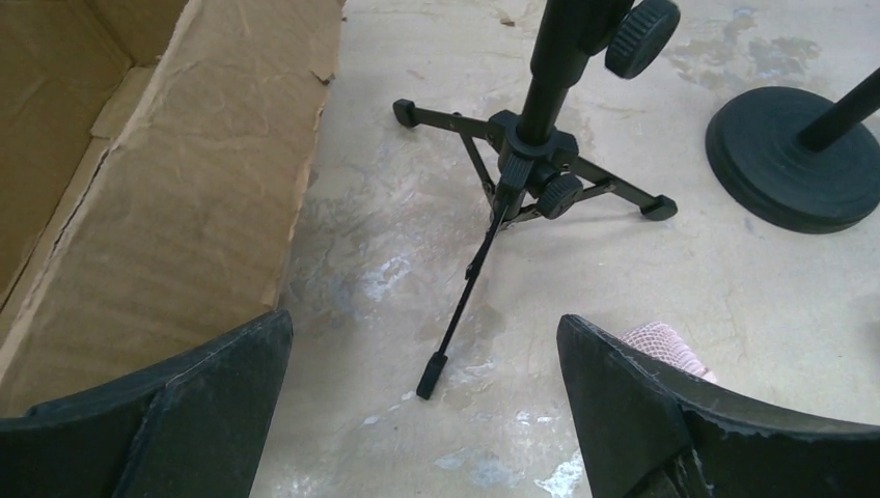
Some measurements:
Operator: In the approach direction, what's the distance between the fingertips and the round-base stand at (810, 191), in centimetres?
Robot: 13 centimetres.
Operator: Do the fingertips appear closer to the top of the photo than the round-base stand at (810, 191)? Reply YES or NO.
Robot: NO.
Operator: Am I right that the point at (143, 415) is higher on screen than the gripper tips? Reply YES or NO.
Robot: NO.
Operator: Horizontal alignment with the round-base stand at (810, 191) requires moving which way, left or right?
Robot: Right.
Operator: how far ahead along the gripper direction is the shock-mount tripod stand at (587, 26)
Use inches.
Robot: 2 inches.
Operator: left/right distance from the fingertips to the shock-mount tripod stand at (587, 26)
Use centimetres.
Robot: Right 5 centimetres.
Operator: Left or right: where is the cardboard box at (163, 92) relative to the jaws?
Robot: Left.
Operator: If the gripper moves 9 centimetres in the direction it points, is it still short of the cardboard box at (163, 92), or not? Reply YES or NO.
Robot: NO.
